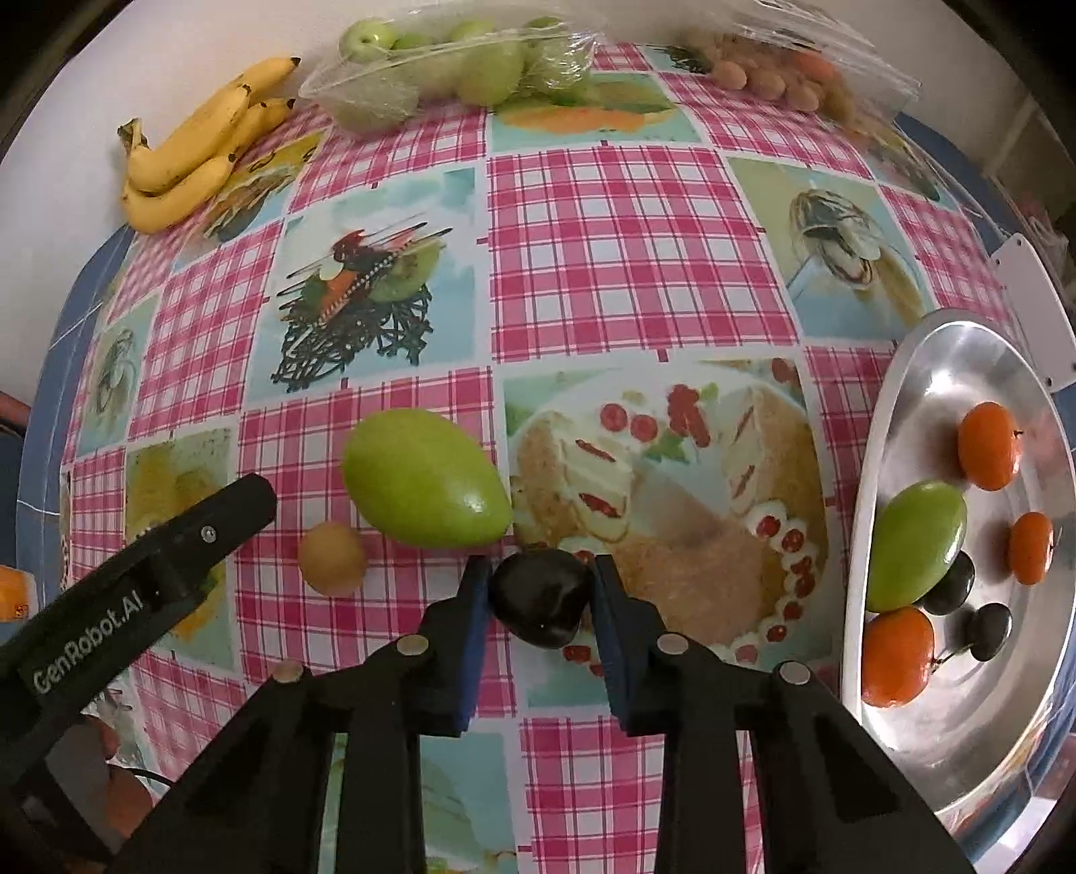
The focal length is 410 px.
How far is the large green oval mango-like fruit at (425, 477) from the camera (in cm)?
11.7
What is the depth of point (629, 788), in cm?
10.9
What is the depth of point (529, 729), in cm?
11.8
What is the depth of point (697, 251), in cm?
14.8
